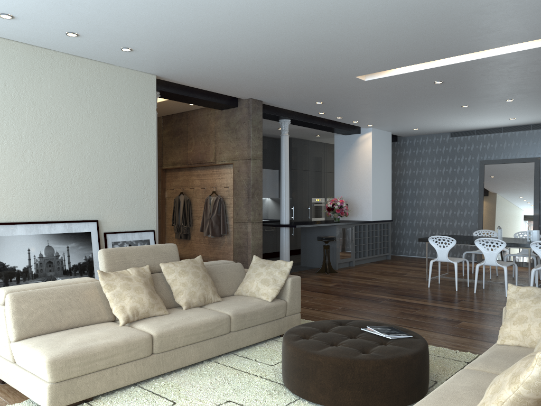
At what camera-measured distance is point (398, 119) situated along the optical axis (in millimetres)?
9354

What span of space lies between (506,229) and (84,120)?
344 inches

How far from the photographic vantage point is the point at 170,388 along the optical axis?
3.32 metres

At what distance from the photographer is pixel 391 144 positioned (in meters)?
11.0

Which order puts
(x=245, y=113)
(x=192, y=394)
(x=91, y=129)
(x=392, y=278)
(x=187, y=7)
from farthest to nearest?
(x=392, y=278) > (x=245, y=113) > (x=91, y=129) > (x=187, y=7) > (x=192, y=394)

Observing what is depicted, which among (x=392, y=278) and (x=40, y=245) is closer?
(x=40, y=245)

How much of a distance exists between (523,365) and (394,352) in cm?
129

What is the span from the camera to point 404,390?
2981 millimetres

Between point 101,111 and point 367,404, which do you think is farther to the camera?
point 101,111

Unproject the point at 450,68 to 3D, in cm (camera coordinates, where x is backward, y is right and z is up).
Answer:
(-579, 222, 166)

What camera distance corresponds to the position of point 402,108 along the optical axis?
825 cm

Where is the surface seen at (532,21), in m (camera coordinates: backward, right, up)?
(-4.29, 2.40, 1.66)

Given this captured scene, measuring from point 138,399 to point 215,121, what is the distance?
5.54m

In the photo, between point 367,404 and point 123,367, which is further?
point 123,367

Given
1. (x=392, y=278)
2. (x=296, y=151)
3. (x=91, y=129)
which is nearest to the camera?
(x=91, y=129)

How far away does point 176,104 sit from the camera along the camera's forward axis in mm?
7901

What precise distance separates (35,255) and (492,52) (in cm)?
546

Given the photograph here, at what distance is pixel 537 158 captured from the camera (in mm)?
9793

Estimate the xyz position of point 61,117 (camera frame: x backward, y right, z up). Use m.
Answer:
(-5.16, -2.31, 0.94)

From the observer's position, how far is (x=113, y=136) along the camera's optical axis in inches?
222

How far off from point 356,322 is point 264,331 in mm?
968

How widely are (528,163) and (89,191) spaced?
882 centimetres

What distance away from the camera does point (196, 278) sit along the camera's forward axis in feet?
14.2
